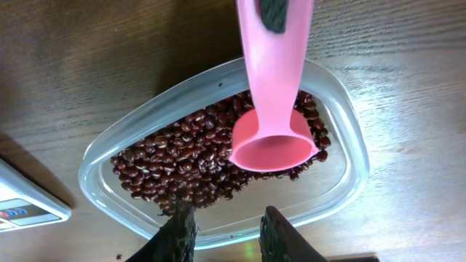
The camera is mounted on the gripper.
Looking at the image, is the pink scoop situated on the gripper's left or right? right
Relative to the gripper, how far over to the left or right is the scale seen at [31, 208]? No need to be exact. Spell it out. two hundred twenty-one millimetres left
